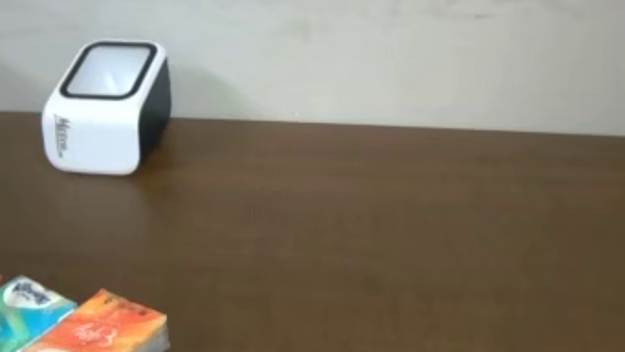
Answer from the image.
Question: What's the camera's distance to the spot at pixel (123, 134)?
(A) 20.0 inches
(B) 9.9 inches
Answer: A

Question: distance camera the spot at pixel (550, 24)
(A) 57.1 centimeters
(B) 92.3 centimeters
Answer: A

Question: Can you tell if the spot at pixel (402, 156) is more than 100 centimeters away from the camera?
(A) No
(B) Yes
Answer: A

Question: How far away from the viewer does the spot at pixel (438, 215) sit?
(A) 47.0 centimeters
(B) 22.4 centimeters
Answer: A

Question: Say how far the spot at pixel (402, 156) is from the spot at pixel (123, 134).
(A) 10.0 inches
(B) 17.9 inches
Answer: A

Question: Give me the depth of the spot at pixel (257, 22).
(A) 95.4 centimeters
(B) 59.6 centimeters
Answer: B

